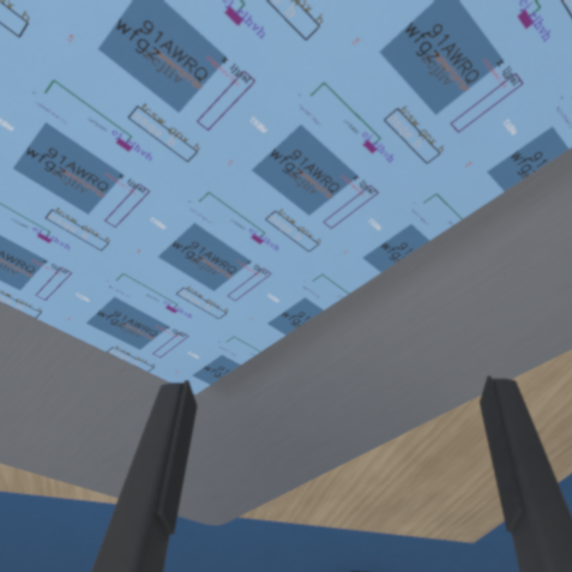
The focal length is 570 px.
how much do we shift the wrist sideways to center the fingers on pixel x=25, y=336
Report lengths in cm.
14.0 to the left
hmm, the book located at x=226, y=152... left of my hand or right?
left
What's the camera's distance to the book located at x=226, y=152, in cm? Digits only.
17.4
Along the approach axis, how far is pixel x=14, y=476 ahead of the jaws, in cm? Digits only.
9.7
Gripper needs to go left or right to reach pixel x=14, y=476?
left
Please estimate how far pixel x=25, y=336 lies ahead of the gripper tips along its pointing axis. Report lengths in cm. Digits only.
9.2
